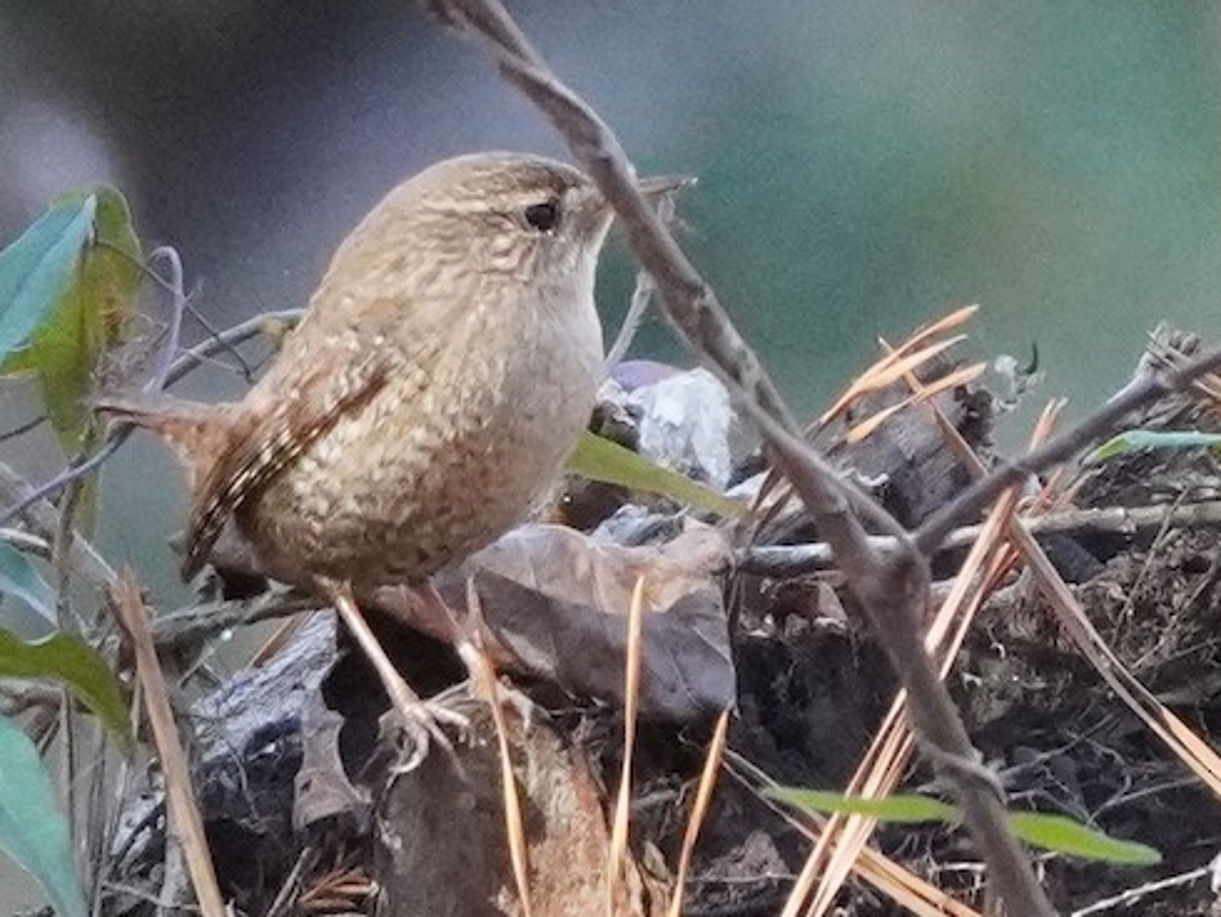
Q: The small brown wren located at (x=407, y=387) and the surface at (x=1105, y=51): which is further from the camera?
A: My answer is the surface at (x=1105, y=51).
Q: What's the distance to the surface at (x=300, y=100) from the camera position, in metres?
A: Approximately 0.605m.
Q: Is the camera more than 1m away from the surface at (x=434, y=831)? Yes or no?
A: no
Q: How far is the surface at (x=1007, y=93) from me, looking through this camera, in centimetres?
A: It's about 61.9cm away.
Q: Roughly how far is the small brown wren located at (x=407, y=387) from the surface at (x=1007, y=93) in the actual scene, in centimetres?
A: Roughly 21.9cm.
